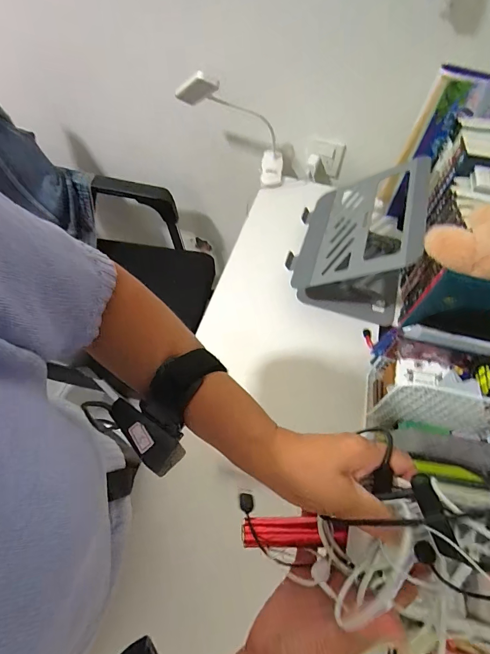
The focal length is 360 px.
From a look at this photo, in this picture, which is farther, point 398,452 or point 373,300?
point 373,300

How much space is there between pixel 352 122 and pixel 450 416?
648 mm

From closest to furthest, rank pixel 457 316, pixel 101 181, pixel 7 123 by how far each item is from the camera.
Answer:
pixel 457 316
pixel 7 123
pixel 101 181

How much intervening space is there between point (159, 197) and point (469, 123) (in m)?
0.762

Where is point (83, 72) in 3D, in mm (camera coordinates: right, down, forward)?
(-347, -547, 767)

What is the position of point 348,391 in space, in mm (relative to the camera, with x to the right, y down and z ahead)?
(179, 111, 618)

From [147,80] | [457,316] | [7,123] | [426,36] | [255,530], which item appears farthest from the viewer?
[7,123]

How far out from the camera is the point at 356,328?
0.668 m

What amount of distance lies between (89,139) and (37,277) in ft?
3.394

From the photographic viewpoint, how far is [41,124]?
3.414 ft

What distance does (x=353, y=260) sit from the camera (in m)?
0.602

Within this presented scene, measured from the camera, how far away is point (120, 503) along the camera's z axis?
0.389 meters

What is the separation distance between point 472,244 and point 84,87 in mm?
885

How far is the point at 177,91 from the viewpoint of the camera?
0.752 meters

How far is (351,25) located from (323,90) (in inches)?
5.33

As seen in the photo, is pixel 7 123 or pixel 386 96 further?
pixel 7 123

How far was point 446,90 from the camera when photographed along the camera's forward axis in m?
0.605

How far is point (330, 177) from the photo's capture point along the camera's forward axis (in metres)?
0.903

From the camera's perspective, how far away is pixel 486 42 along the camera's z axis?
2.036 ft

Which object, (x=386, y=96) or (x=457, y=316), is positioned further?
(x=386, y=96)

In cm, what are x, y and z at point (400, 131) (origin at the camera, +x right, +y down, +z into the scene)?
(35.6, -44.7, 82.0)

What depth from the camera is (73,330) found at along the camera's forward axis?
0.254 m

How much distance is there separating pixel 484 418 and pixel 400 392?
11.7 cm
